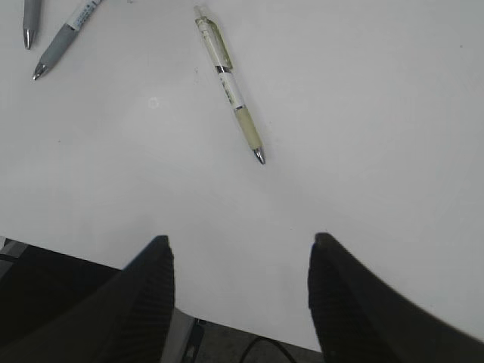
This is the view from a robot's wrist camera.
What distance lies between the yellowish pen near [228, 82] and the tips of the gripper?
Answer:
22.8 cm, roughly.
